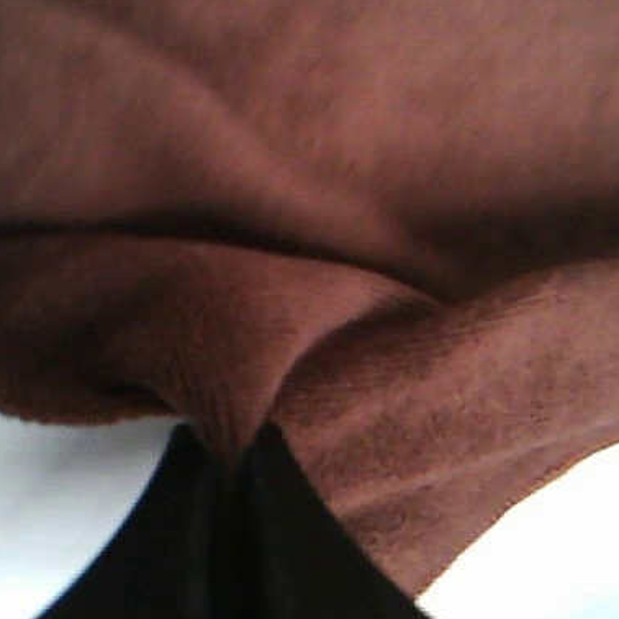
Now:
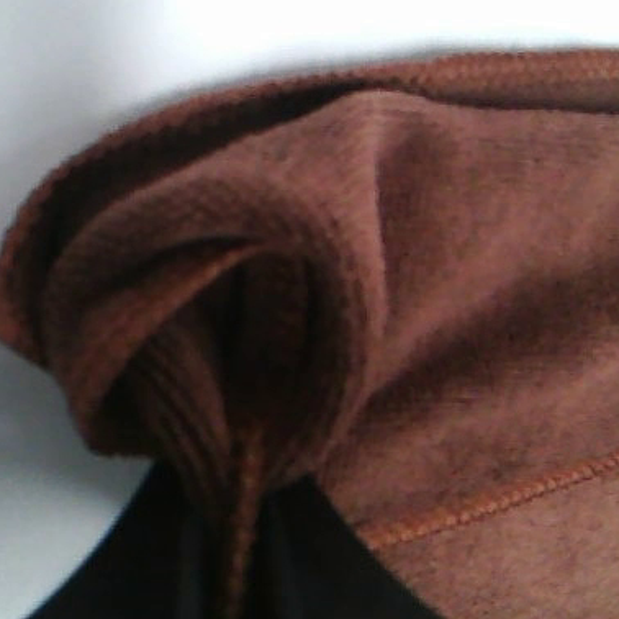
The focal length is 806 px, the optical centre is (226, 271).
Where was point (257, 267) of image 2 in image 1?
moved
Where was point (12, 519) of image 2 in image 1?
out of view
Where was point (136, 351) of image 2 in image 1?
moved
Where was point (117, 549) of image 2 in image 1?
on the gripper
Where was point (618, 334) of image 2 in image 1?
out of view
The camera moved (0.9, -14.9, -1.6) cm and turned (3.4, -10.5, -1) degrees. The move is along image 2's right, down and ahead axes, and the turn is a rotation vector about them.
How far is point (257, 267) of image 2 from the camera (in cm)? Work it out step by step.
Match in image 1: it moved, so can't triangulate
Depth: about 10.9 cm
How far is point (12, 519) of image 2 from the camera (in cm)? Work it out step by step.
Match in image 1: out of view, so can't triangulate
Depth: about 11.8 cm
